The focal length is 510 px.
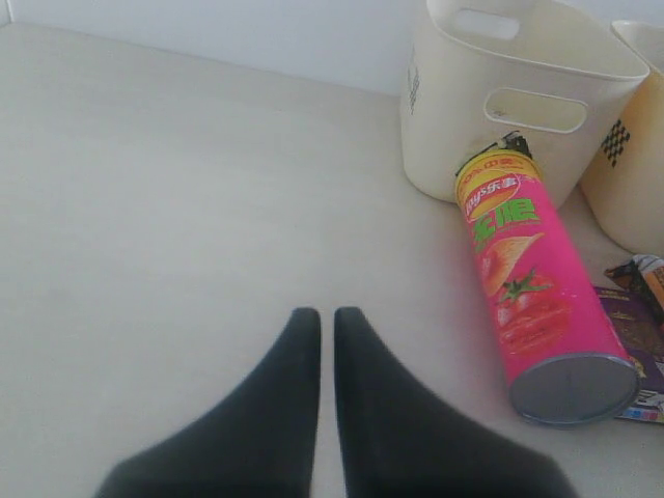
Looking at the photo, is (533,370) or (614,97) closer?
(533,370)

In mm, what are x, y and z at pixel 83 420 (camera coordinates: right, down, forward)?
(-126, 100, 264)

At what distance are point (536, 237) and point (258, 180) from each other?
24.1 centimetres

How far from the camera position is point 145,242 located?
0.373m

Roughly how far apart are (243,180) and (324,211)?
0.080 m

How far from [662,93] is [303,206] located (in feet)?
1.016

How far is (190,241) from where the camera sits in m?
0.381

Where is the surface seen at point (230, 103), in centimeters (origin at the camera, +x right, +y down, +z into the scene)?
(-11.0, -13.6, 56.8)

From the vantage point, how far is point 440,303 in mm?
372

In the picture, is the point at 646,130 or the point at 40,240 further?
the point at 646,130

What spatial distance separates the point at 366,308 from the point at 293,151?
0.210 meters

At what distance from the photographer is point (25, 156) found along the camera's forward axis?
43.0cm

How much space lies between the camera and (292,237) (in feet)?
1.323

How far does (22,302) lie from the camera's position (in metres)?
0.314

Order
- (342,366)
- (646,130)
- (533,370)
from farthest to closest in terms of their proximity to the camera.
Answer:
(646,130) > (533,370) > (342,366)

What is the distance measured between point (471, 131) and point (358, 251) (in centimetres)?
13.7

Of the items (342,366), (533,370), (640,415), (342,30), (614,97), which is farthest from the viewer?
(342,30)

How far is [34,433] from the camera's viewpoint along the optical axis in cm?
25.5

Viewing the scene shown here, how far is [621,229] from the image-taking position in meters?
0.466

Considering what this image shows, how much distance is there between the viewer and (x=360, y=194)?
18.36 inches

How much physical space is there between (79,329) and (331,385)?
0.835 ft

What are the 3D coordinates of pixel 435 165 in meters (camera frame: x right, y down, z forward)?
(0.093, -0.054, 0.453)

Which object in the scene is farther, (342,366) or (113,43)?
(113,43)
